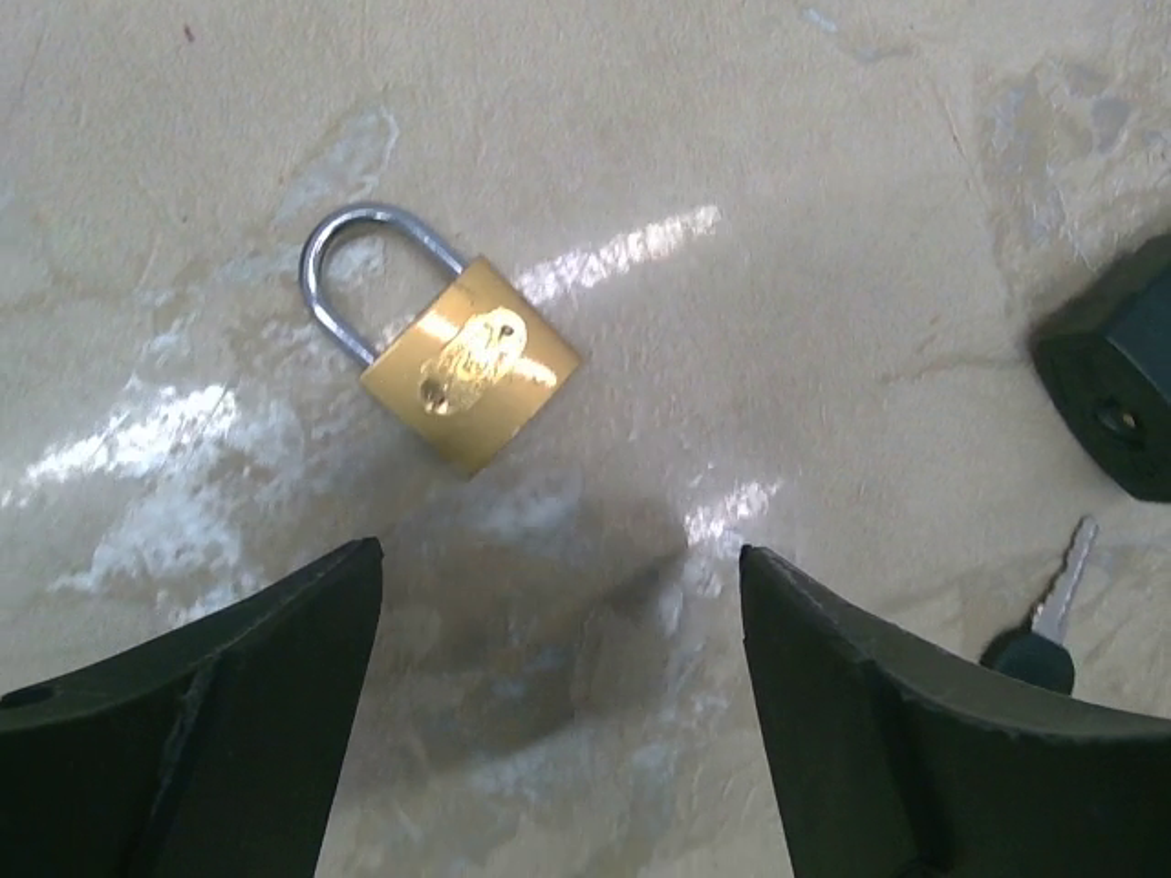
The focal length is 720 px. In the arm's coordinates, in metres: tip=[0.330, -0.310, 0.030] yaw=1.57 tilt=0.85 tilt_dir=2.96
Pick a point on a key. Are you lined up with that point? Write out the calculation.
Key: pixel (1031, 653)
Going straight down, the gripper lands at: (546, 550)
Error right in the image ≈ 0.130 m
Error up in the image ≈ -0.032 m
Image right, in the arm's axes = (cos(yaw), sin(yaw)) = (cos(1.57), sin(1.57)) = (0.001, 1.000)
Image up, in the arm's axes = (-sin(yaw), cos(yaw)) = (-1.000, 0.001)
Move = error right × image right + error up × image up = 0.130 × (0.001, 1.000) + (-0.032) × (-1.000, 0.001) = (0.032, 0.130) m
New position = tip + move = (0.330, -0.310) + (0.032, 0.130) = (0.362, -0.180) m
Distance to move = √(0.032² + 0.130²) = 0.134 m
Lined up (within 0.02 m)? 0.134 ≥ 0.02, so no
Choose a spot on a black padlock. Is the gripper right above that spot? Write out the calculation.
Black padlock: pixel (1104, 348)
Going straight down, the gripper lands at: (546, 550)
Error right in the image ≈ 0.129 m
Error up in the image ≈ 0.047 m
Image right, in the arm's axes = (cos(yaw), sin(yaw)) = (cos(1.57), sin(1.57)) = (0.001, 1.000)
Image up, in the arm's axes = (-sin(yaw), cos(yaw)) = (-1.000, 0.001)
Move = error right × image right + error up × image up = 0.129 × (0.001, 1.000) + 0.047 × (-1.000, 0.001) = (-0.047, 0.129) m
New position = tip + move = (0.330, -0.310) + (-0.047, 0.129) = (0.283, -0.181) m
Distance to move = √((-0.047)² + 0.129²) = 0.137 m
Lined up (within 0.02 m)? 0.137 ≥ 0.02, so no
